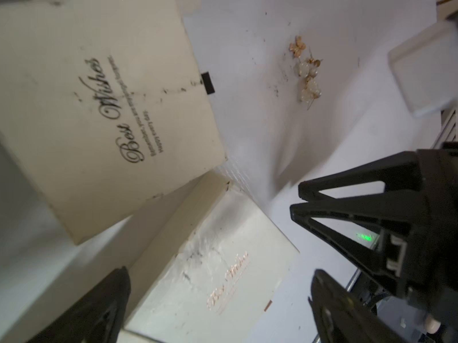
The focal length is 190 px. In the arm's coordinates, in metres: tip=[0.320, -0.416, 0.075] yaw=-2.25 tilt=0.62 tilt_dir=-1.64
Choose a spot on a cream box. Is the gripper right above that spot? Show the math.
Cream box: pixel (212, 267)
Going straight down, the gripper lands at: (204, 260)
Gap right in the picture ≈ 0.006 m
Gap up in the picture ≈ -0.006 m
Picture right, in the arm's axes = (cos(yaw), sin(yaw)) = (cos(-2.25), sin(-2.25)) = (-0.628, -0.778)
Picture up, in the arm's axes = (-sin(yaw), cos(yaw)) = (0.778, -0.628)
Move = gap right × picture right + gap up × picture up = 0.006 × (-0.628, -0.778) + (-0.006) × (0.778, -0.628) = (-0.008, -0.001) m
Target = tip + move = (0.320, -0.416) + (-0.008, -0.001) = (0.312, -0.417) m
Distance to move = √((-0.008)² + (-0.001)²) = 0.008 m
Lined up (within 0.02 m)? 0.008 < 0.02, so yes
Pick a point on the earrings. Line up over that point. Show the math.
Earrings: pixel (306, 74)
Going straight down, the gripper lands at: (204, 260)
Gap right in the picture ≈ 0.108 m
Gap up in the picture ≈ 0.117 m
Picture right, in the arm's axes = (cos(yaw), sin(yaw)) = (cos(-2.25), sin(-2.25)) = (-0.628, -0.778)
Picture up, in the arm's axes = (-sin(yaw), cos(yaw)) = (0.778, -0.628)
Move = gap right × picture right + gap up × picture up = 0.108 × (-0.628, -0.778) + 0.117 × (0.778, -0.628) = (0.023, -0.158) m
Target = tip + move = (0.320, -0.416) + (0.023, -0.158) = (0.343, -0.574) m
Distance to move = √(0.023² + (-0.158)²) = 0.160 m
Lined up before moving (within 0.02 m)? 0.160 ≥ 0.02, so no
